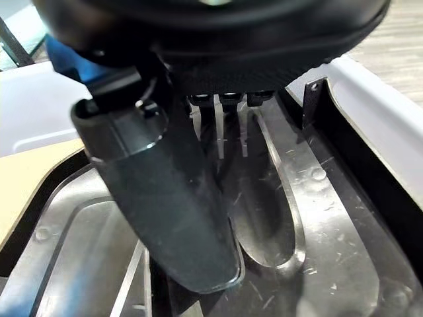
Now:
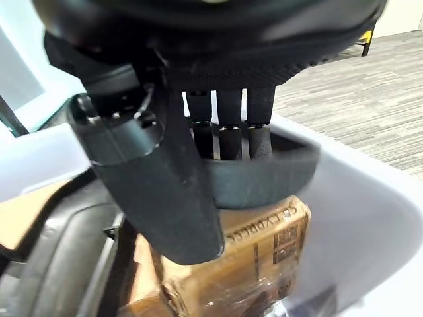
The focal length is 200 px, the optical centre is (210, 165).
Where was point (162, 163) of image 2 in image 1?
on the gripper
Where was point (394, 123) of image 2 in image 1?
out of view
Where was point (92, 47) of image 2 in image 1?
on the gripper
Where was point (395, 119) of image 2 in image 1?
out of view
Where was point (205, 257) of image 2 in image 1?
on the gripper
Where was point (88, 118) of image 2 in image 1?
on the gripper
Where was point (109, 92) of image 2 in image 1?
on the gripper
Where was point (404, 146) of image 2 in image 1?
out of view
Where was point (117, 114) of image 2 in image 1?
on the gripper
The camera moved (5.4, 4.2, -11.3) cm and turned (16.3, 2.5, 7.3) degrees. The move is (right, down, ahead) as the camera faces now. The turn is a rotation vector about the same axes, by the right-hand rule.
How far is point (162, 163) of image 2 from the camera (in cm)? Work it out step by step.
In image 1: it moves with the camera, so can't triangulate
Estimated depth ≈ 6.1 cm
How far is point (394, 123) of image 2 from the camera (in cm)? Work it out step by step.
In image 1: out of view, so can't triangulate
Estimated depth ≈ 99.6 cm
